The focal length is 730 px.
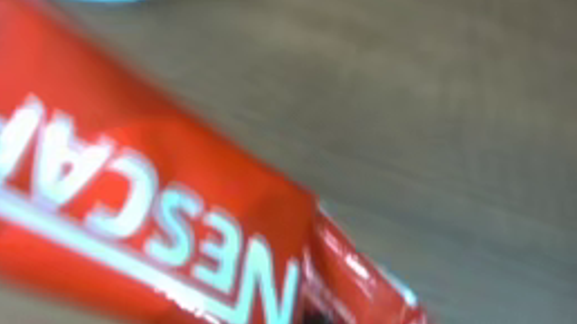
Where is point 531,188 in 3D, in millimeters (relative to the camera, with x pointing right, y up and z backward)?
(100, -10, -303)

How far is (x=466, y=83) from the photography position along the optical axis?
0.30 metres

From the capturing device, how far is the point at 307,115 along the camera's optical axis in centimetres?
28.0

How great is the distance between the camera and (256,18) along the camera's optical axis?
276mm

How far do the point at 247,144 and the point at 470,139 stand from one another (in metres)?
0.09

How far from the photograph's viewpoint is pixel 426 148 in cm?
29.2

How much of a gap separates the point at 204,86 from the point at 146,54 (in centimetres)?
2.4

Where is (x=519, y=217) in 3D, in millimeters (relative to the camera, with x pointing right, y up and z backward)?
(94, -22, -301)

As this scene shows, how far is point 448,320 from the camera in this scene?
0.29 metres

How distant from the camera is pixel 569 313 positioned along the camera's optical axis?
0.31 meters

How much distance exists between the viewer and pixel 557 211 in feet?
1.00

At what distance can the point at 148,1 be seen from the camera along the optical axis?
0.27 meters

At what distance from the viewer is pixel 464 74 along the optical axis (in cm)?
29.6

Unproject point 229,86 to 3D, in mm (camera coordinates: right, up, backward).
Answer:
(-22, 29, -273)
